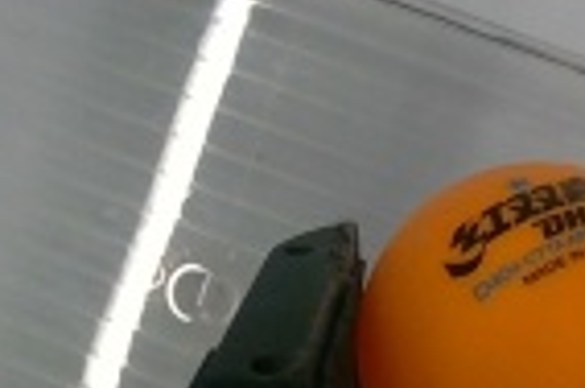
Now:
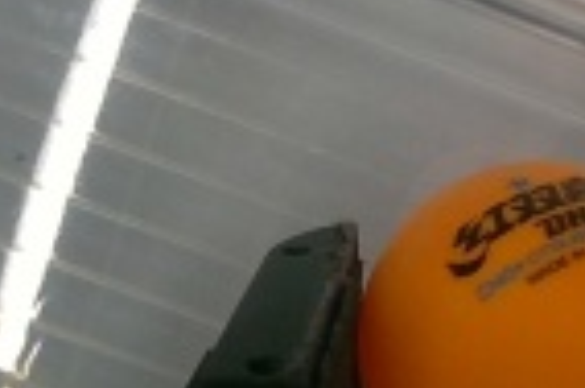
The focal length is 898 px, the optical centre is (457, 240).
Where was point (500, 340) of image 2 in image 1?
moved
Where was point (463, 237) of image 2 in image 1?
on the gripper
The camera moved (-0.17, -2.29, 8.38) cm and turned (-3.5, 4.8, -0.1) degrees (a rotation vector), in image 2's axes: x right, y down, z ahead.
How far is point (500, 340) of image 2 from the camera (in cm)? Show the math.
In image 1: it moved, so can't triangulate
Depth ~ 7.6 cm
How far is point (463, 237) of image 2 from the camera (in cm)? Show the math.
In image 1: it moves with the camera, so can't triangulate
Depth ~ 8.1 cm
